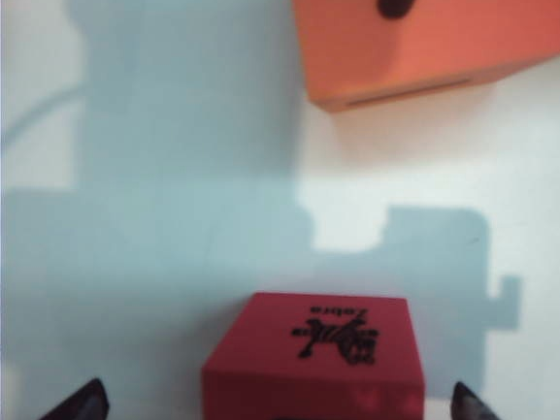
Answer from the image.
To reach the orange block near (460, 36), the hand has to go right.
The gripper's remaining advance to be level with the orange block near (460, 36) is 2 cm.
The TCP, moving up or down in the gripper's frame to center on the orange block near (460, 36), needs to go 7 cm up.
